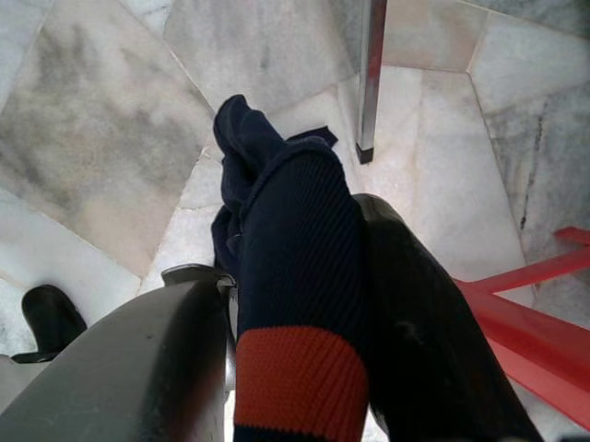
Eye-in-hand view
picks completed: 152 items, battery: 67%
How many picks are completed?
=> 152 items have been picked.
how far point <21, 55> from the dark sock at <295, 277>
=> about 0.746 meters
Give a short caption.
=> A ribbed knit item between gripper fingers, seen from above.
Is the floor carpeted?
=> No, the floor is covered in smooth stone-like tiles.
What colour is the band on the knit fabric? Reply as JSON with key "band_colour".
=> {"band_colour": "orange-red"}
